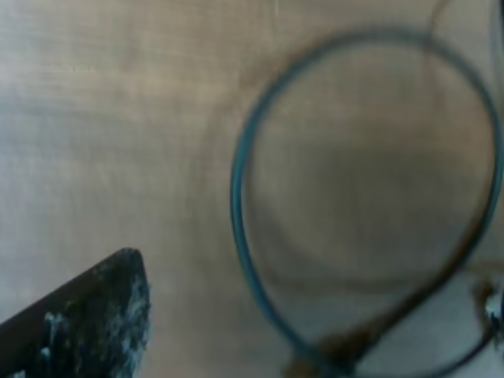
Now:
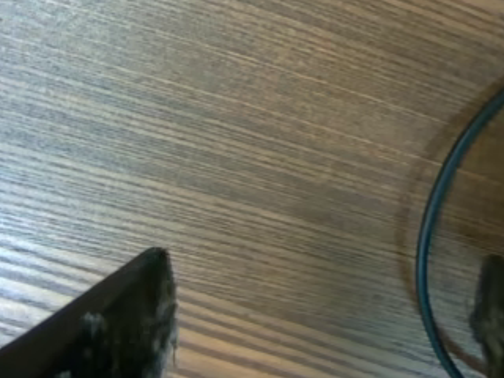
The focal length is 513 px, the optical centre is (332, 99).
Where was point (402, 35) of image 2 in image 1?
[147, 139]
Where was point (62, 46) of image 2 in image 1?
out of view
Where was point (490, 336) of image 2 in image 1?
on the gripper
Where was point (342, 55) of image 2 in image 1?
[91, 172]
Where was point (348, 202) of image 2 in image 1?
hidden
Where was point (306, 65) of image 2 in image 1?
[54, 190]
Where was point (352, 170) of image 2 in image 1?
hidden
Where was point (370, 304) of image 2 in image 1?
out of view
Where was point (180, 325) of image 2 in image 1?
out of view
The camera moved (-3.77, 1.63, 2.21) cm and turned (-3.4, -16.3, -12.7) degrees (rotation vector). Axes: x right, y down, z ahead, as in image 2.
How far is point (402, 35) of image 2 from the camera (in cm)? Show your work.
Same point in image 1: (147, 139)
Lens distortion: small
With the camera's turn undone = (147, 139) rotated by (3.4, 16.3, 12.7) degrees = (299, 84)
Shift in x = 299 - 402 = -103 px
Pixels from centre = 299 - 332 = -33 px
Depth = (focal length * move right - pixels from centre * move ahead) / shift = (513 * (-3.77) - (-33) * 2.21) / (-103) = (-1934.01 - (-72.93)) / (-103) = -1861.08 / (-103) = 18.1 cm
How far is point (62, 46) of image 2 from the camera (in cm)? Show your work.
Same point in image 1: out of view, so can't triangulate
Estimated depth: about 16.7 cm
